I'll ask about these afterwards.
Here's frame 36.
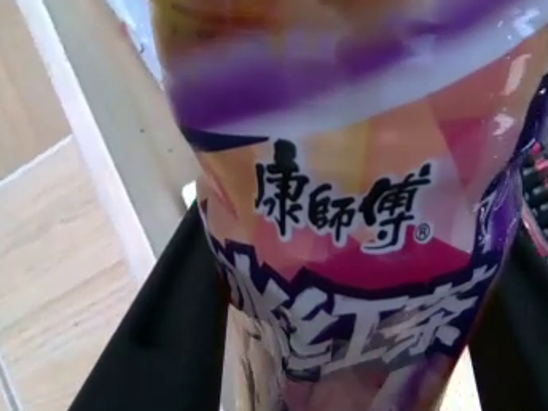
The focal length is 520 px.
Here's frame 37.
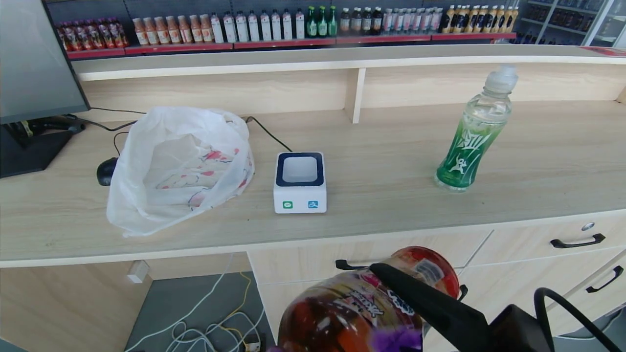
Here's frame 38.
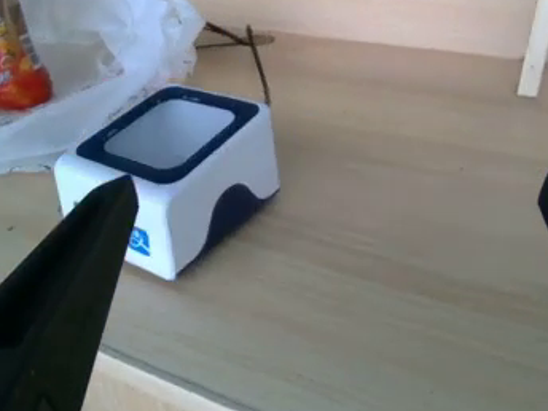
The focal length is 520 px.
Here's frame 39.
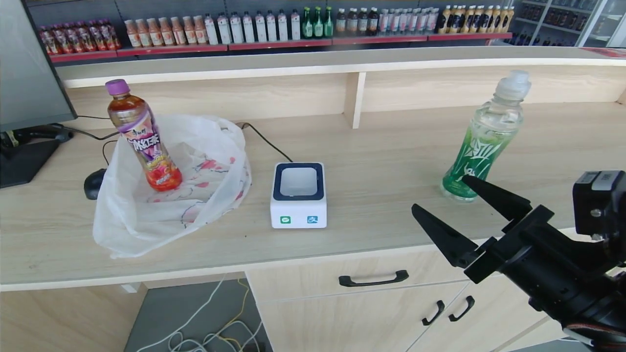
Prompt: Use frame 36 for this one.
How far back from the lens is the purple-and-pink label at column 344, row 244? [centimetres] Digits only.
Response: 7.2

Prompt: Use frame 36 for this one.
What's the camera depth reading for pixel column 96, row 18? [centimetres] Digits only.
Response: 42.3

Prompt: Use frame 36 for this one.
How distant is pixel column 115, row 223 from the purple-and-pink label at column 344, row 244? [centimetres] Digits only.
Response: 29.1

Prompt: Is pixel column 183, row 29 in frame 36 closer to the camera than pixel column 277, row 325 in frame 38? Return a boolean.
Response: True

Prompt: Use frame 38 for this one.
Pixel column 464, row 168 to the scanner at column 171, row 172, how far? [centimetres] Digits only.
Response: 22.8

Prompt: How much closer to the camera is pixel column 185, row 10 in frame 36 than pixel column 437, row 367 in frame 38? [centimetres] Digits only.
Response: 19.1

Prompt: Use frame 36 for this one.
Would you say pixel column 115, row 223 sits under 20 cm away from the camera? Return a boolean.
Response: False

